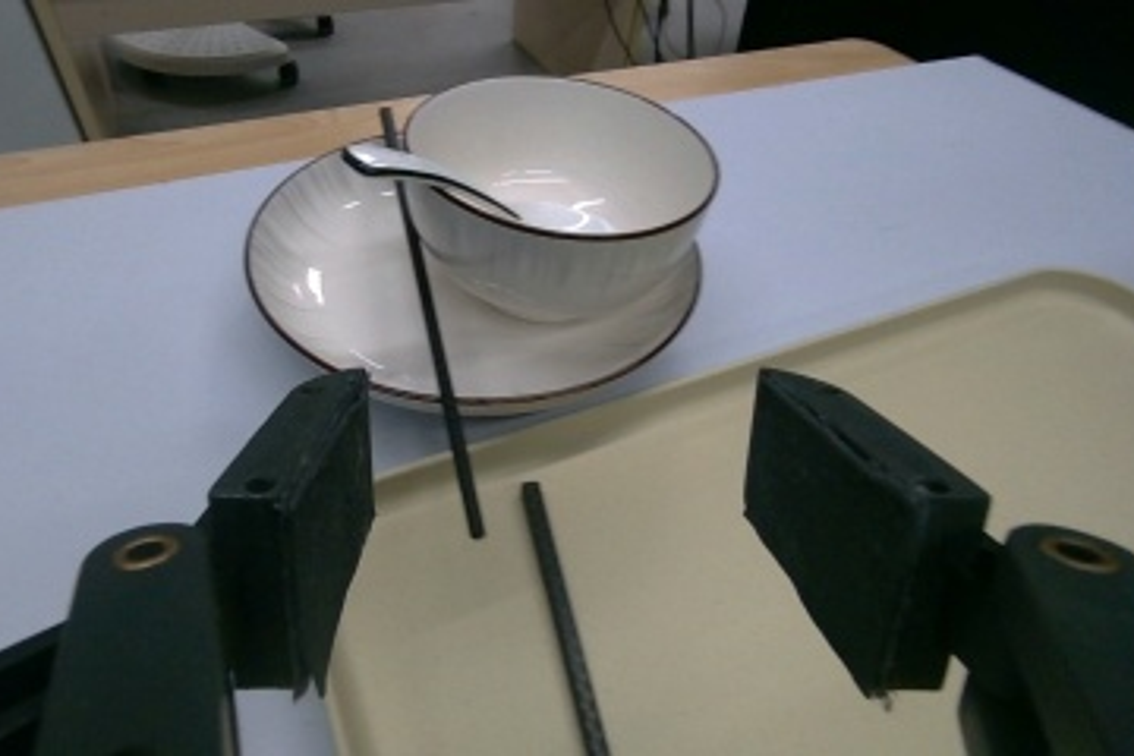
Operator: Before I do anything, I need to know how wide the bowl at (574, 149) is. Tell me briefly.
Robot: 108 mm wide.
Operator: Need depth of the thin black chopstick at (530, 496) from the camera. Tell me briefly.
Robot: The thin black chopstick at (530, 496) sits about 221 mm away.
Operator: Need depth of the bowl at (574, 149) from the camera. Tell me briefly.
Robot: Approximately 287 mm.
